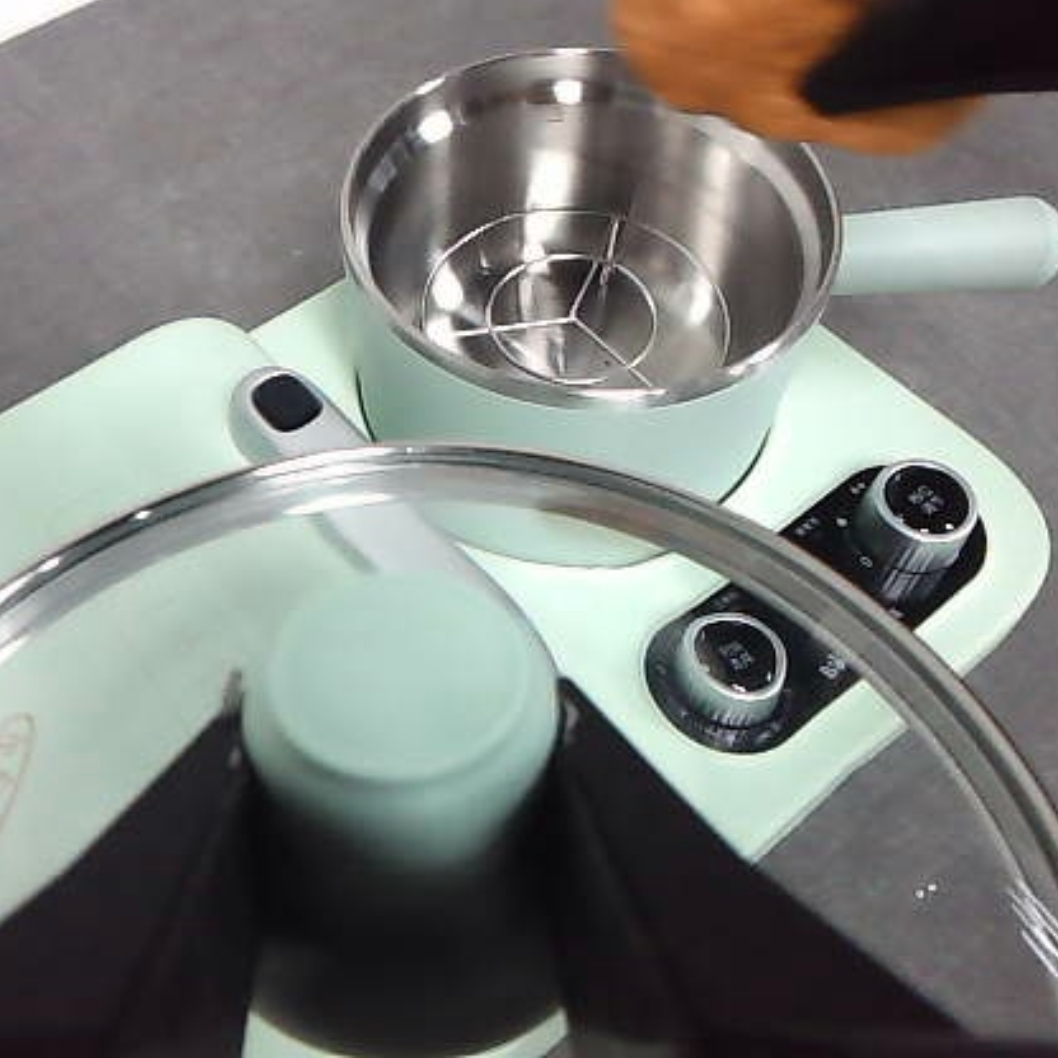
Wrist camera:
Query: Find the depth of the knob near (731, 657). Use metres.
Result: 0.350
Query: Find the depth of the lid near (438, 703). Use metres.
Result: 0.105
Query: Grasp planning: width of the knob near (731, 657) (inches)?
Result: 1.2
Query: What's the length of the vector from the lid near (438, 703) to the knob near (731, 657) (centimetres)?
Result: 26.6
